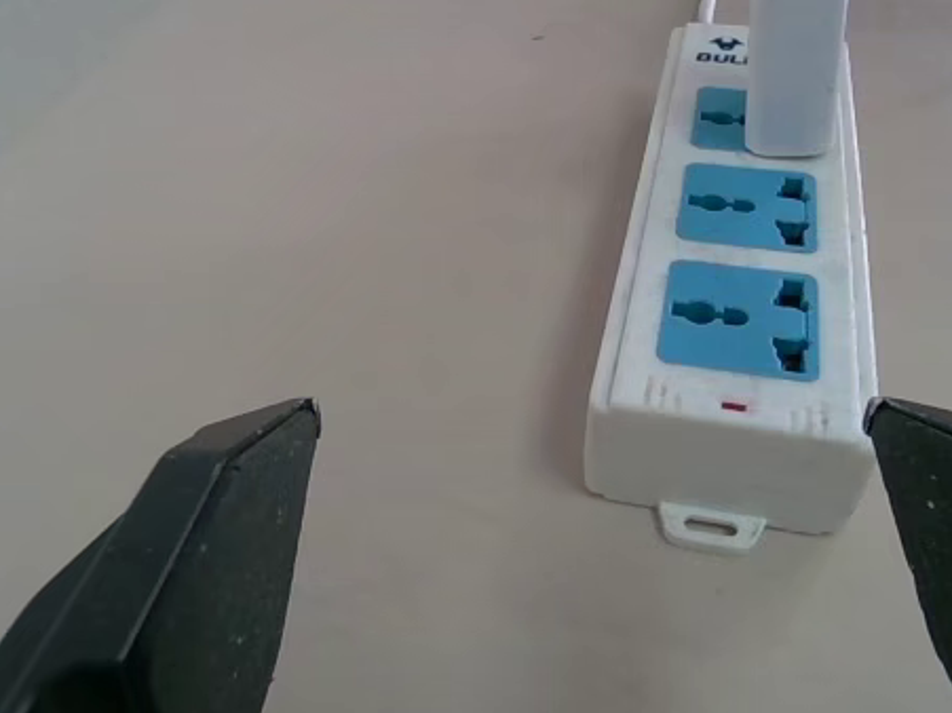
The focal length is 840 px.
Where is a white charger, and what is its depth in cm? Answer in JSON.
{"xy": [796, 43], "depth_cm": 19.2}
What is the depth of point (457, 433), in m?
0.20
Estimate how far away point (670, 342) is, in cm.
16.9
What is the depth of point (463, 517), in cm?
18.7
